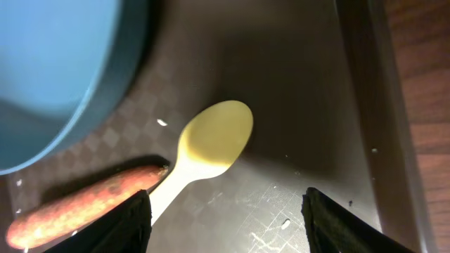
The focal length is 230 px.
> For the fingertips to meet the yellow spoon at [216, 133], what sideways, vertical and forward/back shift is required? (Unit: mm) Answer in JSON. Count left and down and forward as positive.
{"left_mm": 4, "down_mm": -13, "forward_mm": 44}
